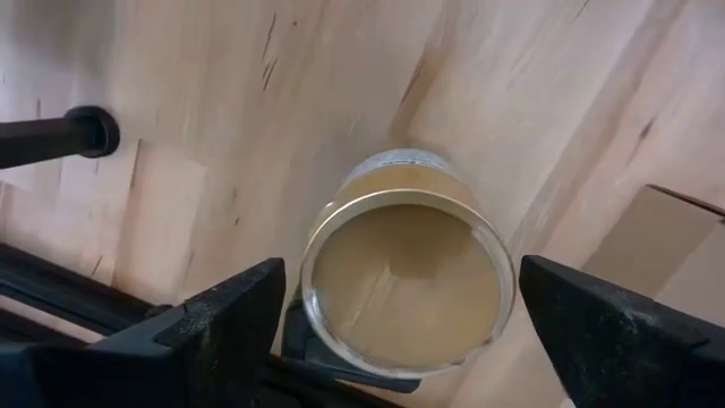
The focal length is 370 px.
Question: Give the sideways, vertical and forward/back distances from the fingertips to the tan-lidded jar.
Answer: 2 mm to the right, 1 mm down, 8 mm back

